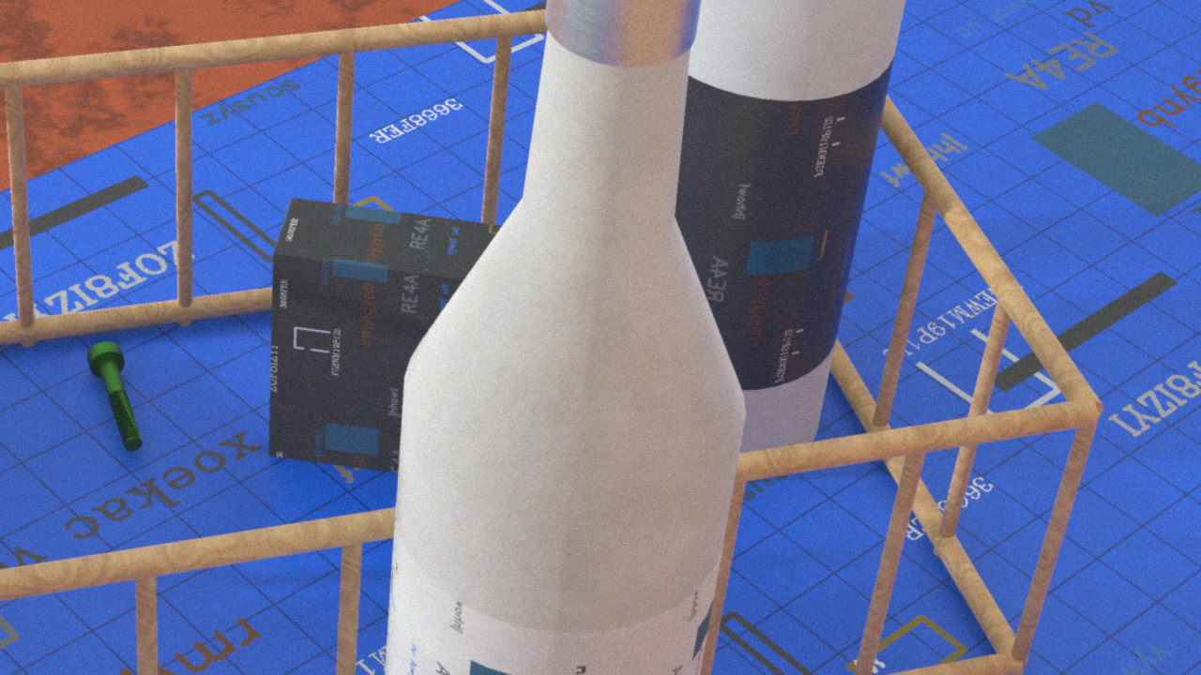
3D dist pixel <683, 144> to pixel <593, 20>: 26.1 centimeters.
viewer distance to the bolt located at <109, 370>: 82.6 centimeters.
front-most of the box located at <356, 323>, pixel <594, 117>: Pixel <594, 117>.
viewer distance to pixel <717, 149>: 74.4 centimeters.
excess range of pixel <683, 144> relative to pixel <559, 62>: 24.7 centimeters.
